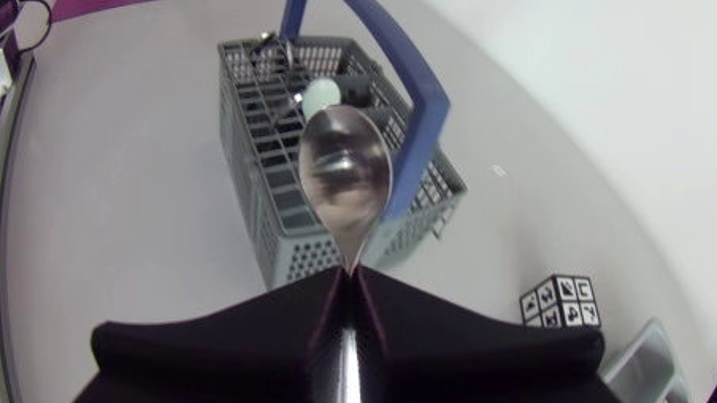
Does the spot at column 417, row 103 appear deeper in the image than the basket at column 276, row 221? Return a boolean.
False
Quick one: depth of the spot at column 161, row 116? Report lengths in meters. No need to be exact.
Depth: 0.38 m.
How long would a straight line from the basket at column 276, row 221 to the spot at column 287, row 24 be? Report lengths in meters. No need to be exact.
Looks like 0.22 m.
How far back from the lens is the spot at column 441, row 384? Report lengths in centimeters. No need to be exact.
It's 4 cm away.
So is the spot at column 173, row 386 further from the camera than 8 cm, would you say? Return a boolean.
False
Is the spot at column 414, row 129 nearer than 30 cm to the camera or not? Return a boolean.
True
